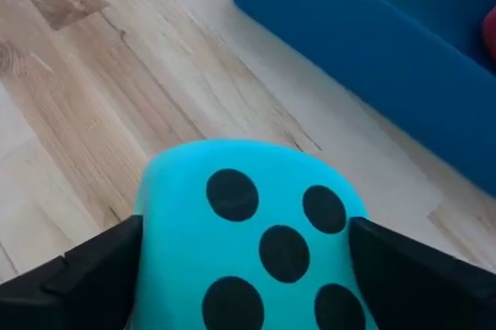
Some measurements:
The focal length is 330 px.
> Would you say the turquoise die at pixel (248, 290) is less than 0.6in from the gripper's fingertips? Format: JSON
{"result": false}
